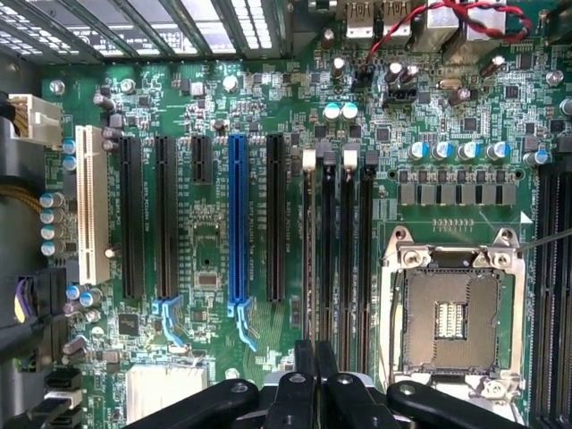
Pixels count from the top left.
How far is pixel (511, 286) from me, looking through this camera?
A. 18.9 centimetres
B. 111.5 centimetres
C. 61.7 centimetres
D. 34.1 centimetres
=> A
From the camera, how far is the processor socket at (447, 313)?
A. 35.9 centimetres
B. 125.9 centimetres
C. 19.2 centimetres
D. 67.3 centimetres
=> C
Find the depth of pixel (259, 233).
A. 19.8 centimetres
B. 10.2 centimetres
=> A
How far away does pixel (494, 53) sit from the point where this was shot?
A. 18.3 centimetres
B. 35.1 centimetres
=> A
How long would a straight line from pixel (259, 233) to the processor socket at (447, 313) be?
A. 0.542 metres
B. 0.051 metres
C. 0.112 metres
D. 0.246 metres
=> C
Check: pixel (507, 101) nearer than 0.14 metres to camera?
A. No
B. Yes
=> A
